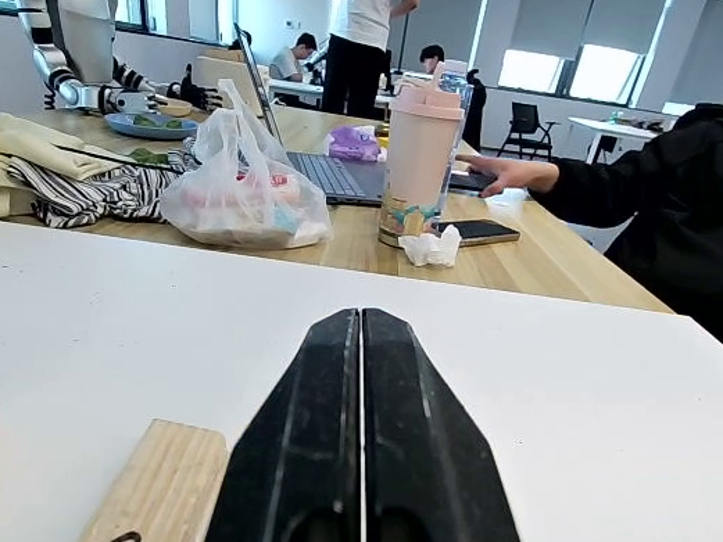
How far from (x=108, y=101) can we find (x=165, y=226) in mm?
801

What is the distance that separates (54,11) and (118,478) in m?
1.330

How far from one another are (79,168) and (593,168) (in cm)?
86.4

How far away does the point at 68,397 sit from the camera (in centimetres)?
21.8

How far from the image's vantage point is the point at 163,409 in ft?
0.719

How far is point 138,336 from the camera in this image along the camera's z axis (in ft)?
0.902

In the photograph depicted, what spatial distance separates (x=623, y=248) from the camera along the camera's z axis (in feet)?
2.675

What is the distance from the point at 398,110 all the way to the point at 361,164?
0.452m

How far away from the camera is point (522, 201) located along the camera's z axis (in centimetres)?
88.3

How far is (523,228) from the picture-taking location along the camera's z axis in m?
0.736

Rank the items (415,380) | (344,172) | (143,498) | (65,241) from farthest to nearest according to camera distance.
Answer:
(344,172) → (65,241) → (143,498) → (415,380)

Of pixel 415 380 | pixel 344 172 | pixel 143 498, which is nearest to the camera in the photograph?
pixel 415 380

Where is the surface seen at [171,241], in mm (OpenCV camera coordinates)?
(-199, -30, 442)

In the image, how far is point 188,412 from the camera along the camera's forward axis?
0.721 feet

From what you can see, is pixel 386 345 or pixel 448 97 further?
pixel 448 97

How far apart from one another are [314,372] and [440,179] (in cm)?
44.9

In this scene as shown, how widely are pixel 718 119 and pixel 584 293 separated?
23.78 inches

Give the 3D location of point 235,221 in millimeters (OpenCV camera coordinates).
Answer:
(-128, -50, 429)

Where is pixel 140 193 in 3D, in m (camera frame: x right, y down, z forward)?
(-0.259, -0.090, 0.500)

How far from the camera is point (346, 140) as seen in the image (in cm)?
98.3

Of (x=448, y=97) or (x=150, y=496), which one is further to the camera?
(x=448, y=97)

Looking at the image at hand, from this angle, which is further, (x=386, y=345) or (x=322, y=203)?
(x=322, y=203)

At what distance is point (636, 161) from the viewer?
848mm
